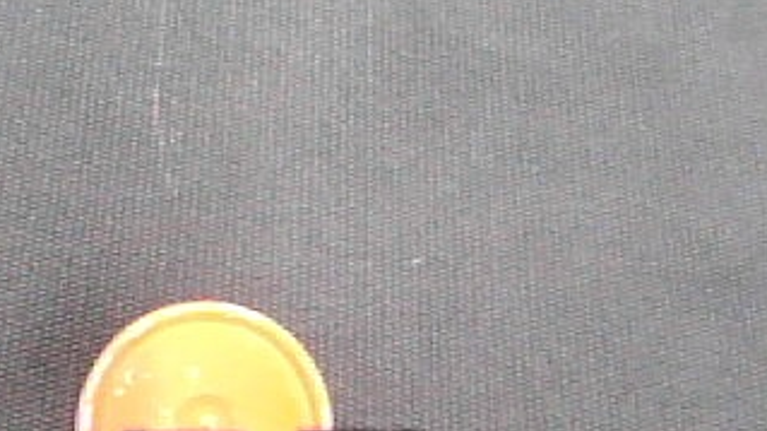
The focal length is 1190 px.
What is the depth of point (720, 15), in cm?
34.6
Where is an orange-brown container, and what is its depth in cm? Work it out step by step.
Position in the image: (207, 381)
Edges: (83, 388), (332, 417)
Size in the image = √((332 − 83)² + (417 − 388)²) = 251 px
True size ≈ 4.6 cm
Depth = focal length × true size ÷ size in the image = 1190 × 4.6 ÷ 251 = 21.8 cm
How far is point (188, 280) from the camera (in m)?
0.30
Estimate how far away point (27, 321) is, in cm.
29.0
